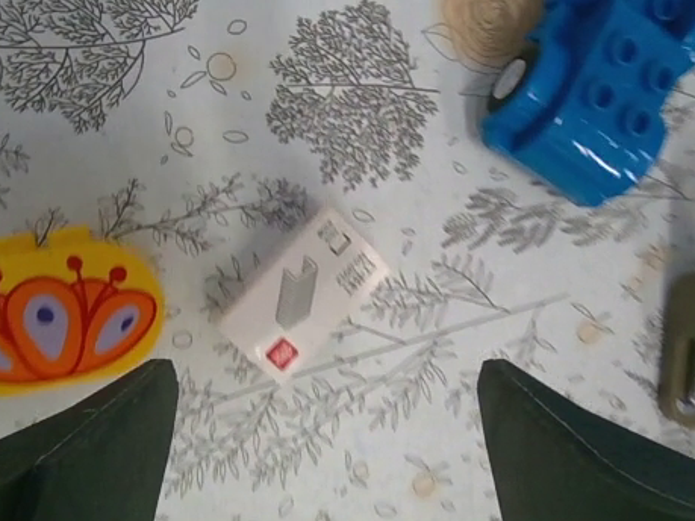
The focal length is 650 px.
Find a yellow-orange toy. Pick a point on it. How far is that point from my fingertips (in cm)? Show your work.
Where the fingertips would meet: at (331, 365), depth ≈ 14.9 cm
Yellow-orange toy: at (41, 314), depth ≈ 17.8 cm
Ahead = object depth - fingertip depth = 17.8 - 14.9 = 2.9 cm
Right of the fingertips ≈ -8.0 cm
Down from the fingertips ≈ -1.0 cm
Straight-line distance = √(ahead² + right² + down²) = √(2.9² + (-8.0)² + (-1.0)²) = 8.6 cm
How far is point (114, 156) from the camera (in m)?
0.207
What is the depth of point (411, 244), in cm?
23.6
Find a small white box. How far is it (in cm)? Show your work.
Location: (308, 290)
Edge pixels: (247, 353), (360, 236)
Apparent size = √((360 - 247)² + (353 - 236)²) = 163 px
True size ≈ 5.2 cm
Depth = focal length × true size / apparent size = 650 × 5.2 / 163 = 20.7 cm
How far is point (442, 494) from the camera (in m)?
0.253
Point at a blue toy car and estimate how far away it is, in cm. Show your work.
Location: (633, 21)
Edge pixels: (541, 23), (670, 90)
Apparent size = √((670 - 541)² + (90 - 23)²) = 145 px
True size ≈ 4.7 cm
Depth = focal length × true size / apparent size = 650 × 4.7 / 145 = 21.1 cm
